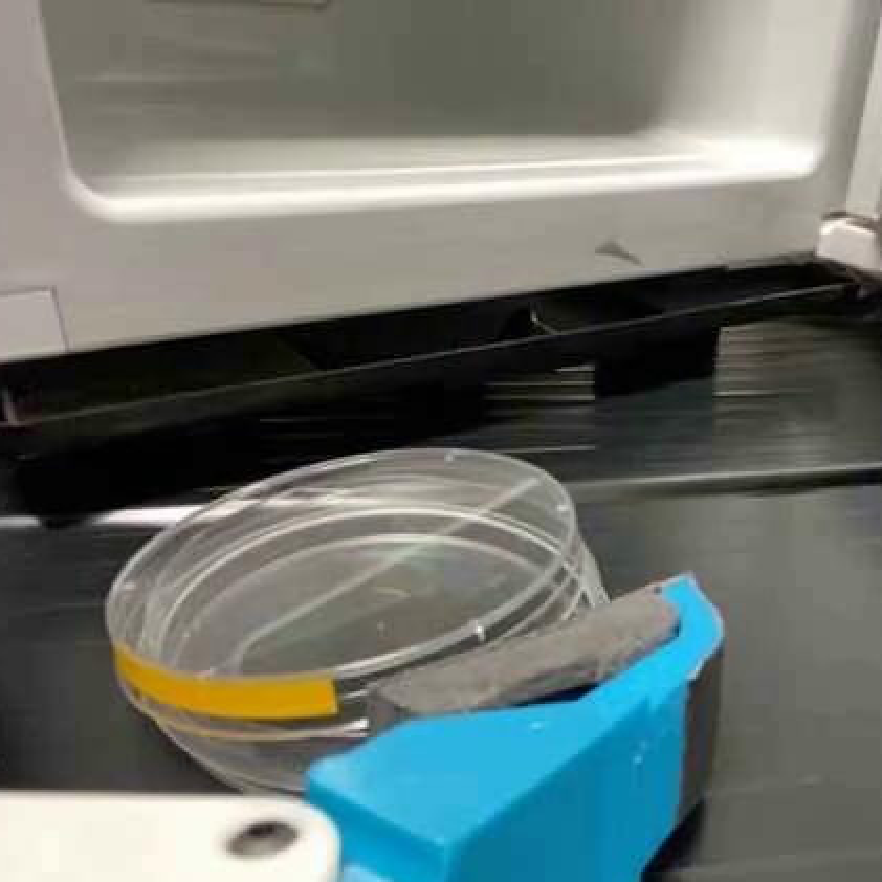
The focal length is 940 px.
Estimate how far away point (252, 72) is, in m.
0.506
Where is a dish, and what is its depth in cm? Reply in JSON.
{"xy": [359, 587], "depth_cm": 21.6}
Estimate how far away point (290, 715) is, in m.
0.154
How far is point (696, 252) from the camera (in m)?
0.364
